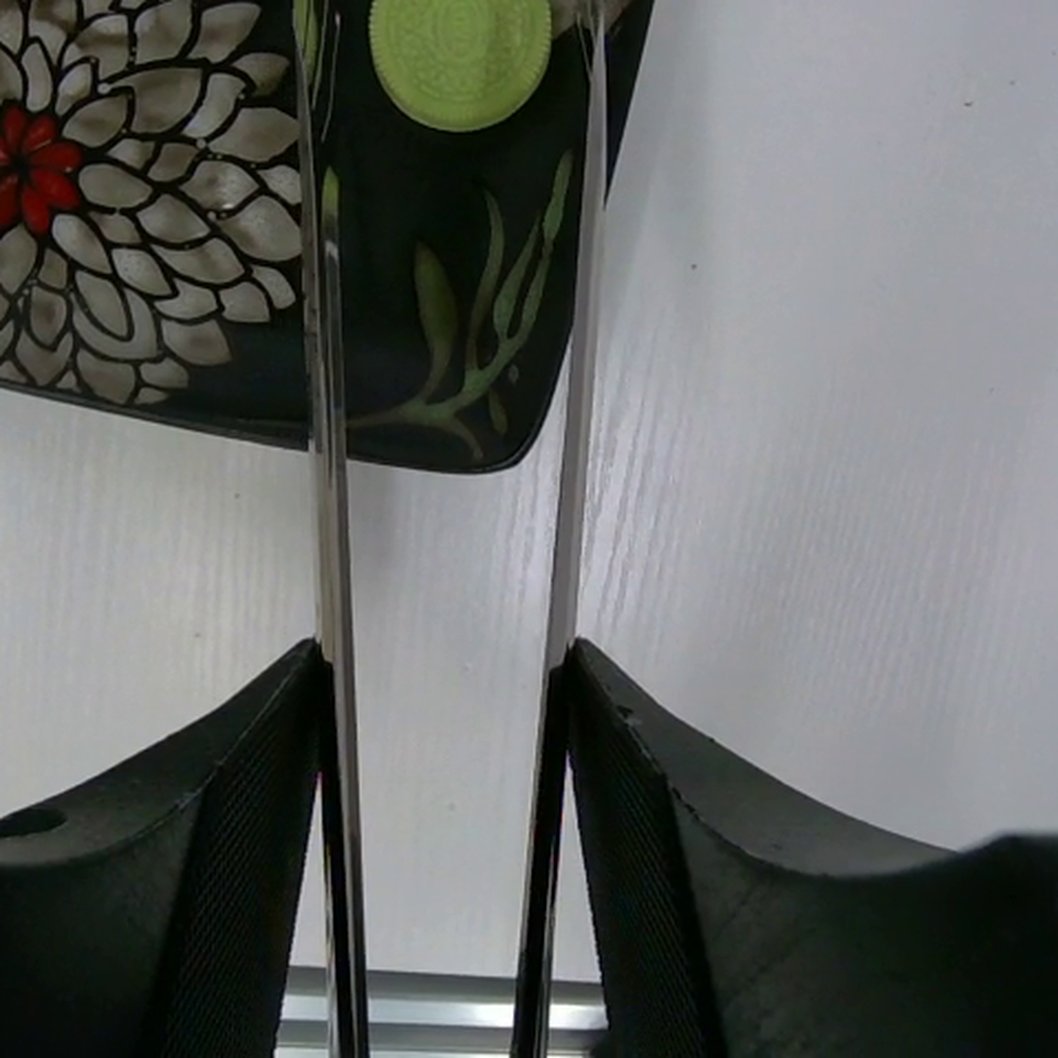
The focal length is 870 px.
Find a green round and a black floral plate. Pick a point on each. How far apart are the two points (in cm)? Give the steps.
Green round: pixel (459, 65), depth ≈ 20.8 cm
Black floral plate: pixel (38, 197), depth ≈ 21.1 cm
Offset across the image ≈ 10.8 cm
Depth offset = 21.1 - 20.8 = 0.3 cm
Distance = √(offset across the image² + depth offset²) = √(10.8² + 0.3²) = 10.8 cm
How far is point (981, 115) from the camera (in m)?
0.240
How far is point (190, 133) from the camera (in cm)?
21.3
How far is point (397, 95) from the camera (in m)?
0.211
